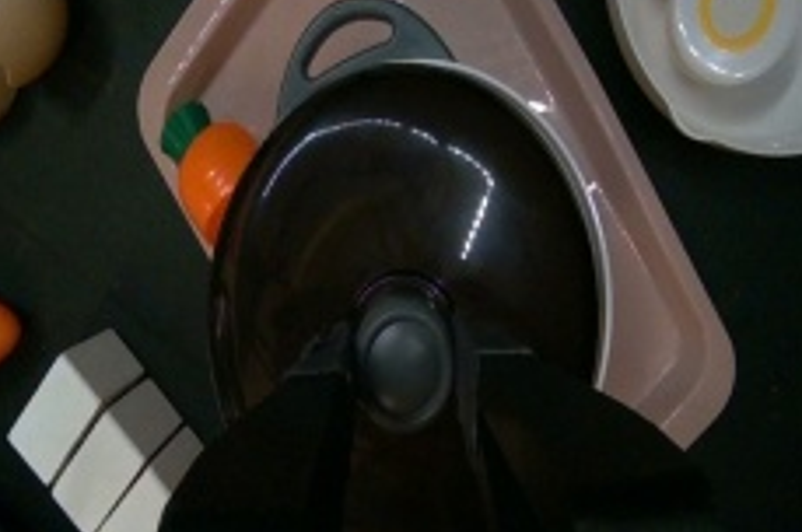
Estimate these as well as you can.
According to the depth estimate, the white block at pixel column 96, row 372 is 23 cm from the camera.
